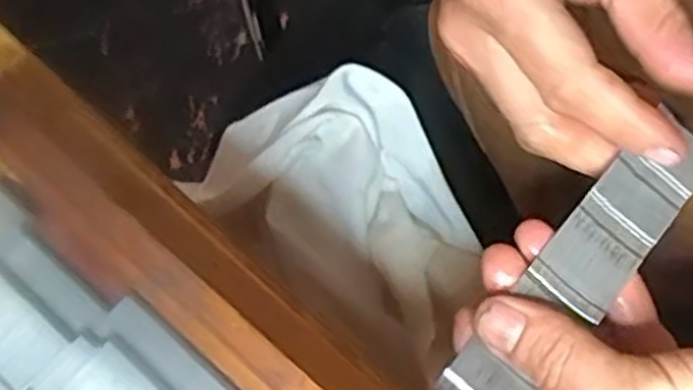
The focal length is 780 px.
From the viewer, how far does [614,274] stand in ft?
0.857

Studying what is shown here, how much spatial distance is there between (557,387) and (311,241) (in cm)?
24.2

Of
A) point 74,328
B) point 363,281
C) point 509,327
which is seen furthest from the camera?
point 363,281

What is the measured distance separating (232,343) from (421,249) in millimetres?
249

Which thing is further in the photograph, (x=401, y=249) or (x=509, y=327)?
(x=401, y=249)

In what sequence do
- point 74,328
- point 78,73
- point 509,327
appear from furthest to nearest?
point 78,73
point 509,327
point 74,328

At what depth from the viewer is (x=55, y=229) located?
22.5cm

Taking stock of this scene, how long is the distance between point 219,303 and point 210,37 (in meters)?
1.049

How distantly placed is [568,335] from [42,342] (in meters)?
0.151

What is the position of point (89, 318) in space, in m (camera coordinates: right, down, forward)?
(-0.068, 0.033, 0.212)

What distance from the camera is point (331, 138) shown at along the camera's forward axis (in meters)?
0.447

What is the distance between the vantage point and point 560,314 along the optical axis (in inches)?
9.57

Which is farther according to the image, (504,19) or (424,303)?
(424,303)

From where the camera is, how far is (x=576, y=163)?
0.916 ft

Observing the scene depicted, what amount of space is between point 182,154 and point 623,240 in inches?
36.43

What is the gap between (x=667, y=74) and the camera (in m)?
0.273

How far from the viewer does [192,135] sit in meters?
1.137

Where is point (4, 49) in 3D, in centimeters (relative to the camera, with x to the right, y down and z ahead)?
(-12.6, -5.4, 29.9)

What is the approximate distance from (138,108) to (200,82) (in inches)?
3.84

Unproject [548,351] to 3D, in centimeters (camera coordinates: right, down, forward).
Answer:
(6.3, 4.9, 23.7)

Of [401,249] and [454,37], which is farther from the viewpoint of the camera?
[401,249]

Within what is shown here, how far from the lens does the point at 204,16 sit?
1.192 m

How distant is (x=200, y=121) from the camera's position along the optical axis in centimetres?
114.5
